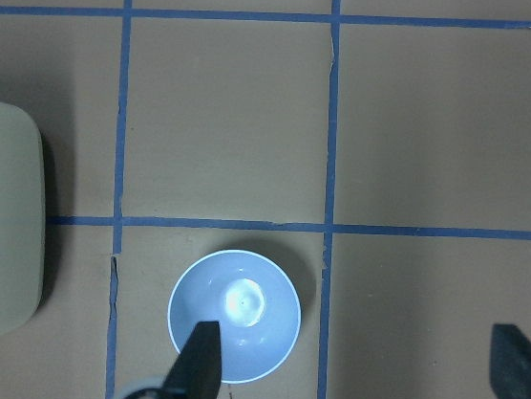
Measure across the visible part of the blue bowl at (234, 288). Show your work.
Physical size ≈ 13.8 cm
Edges: (180, 276), (291, 350)
Size in pixels = √((291 - 180)² + (350 - 276)²) = 133 px
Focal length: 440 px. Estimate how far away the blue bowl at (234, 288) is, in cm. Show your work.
Distance from the camera = focal length · physical size / size in pixels = 440 · 13.8 / 133 = 45.7 cm
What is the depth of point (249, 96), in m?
0.511
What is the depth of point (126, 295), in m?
0.512
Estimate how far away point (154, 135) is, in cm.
51.3
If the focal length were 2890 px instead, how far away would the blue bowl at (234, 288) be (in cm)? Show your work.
Distance from the camera = focal length · physical size / size in pixels = 2890 · 13.8 / 133 = 299.9 cm
